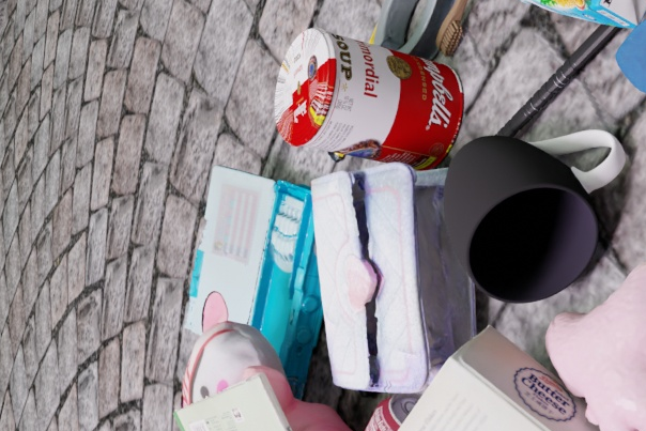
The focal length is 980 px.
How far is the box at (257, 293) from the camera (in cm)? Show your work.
Endpoints: (214, 167), (301, 397)
True size ≈ 23.6 cm
Size in pixels = √((301 − 214)² + (397 − 167)²) = 246 px
Distance from the camera = focal length × true size ÷ size in pixels = 980 × 23.6 ÷ 246 = 94.0 cm
